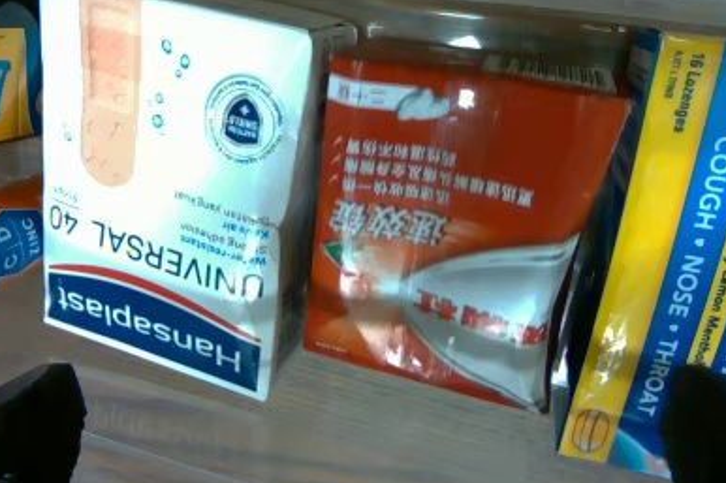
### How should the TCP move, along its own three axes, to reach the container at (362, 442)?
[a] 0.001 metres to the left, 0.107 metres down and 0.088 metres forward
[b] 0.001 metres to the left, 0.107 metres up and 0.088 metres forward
[a]

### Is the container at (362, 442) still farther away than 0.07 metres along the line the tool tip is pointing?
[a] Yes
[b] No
[a]

